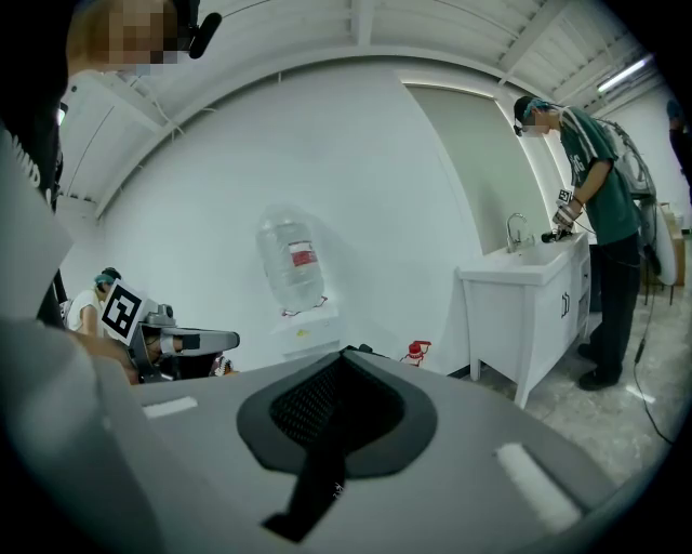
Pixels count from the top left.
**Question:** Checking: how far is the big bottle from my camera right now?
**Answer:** Around 0.704 m.

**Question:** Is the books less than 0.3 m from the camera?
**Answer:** I don't see any books in this image.

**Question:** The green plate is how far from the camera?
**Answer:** I don't see any green plate in this image.

